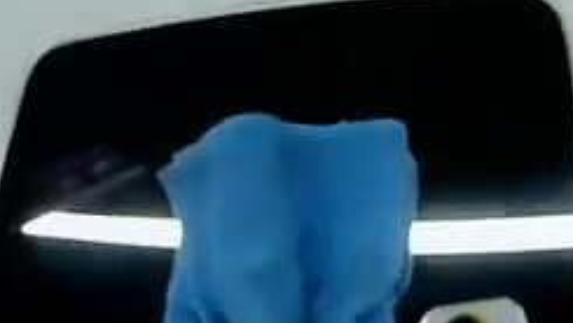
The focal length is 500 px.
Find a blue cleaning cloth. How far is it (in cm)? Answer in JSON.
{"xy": [295, 211], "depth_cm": 11.5}
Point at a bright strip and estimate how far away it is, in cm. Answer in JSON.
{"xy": [564, 230], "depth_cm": 11.3}
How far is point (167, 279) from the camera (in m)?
0.157
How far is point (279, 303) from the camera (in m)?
0.105
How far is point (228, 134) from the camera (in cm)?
12.0
